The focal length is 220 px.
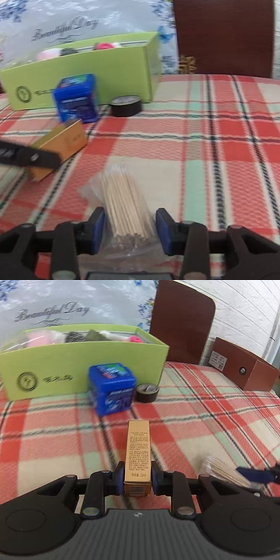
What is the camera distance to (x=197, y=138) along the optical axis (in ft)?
0.819

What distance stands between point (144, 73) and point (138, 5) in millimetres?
194

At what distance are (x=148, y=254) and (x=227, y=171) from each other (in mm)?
120

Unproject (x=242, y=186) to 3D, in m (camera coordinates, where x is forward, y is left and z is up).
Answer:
(0.183, -0.093, -0.041)

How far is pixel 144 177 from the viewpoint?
20.8 centimetres

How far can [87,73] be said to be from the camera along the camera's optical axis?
31.8cm

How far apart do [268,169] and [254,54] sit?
11.97 inches

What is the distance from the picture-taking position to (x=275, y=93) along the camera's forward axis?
1.059 ft

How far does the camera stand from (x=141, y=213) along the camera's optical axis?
133 millimetres

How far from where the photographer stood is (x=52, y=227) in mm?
165

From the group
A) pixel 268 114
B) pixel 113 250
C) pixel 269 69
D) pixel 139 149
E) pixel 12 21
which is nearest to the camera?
pixel 113 250

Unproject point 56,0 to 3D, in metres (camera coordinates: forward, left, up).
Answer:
(0.398, 0.179, 0.315)

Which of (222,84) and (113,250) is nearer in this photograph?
(113,250)

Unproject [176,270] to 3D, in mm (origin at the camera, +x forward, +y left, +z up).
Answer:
(116, -23, -77)

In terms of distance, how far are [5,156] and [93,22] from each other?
37.8 centimetres

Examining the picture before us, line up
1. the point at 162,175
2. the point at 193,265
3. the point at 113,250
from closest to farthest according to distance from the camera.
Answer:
the point at 193,265, the point at 113,250, the point at 162,175

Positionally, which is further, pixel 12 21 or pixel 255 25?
pixel 12 21

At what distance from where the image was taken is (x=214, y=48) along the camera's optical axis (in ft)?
1.336

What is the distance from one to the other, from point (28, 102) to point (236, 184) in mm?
363

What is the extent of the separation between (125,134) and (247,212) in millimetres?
168

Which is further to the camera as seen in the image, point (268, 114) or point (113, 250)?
point (268, 114)

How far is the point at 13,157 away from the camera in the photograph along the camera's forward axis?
0.505ft

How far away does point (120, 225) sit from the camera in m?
0.123
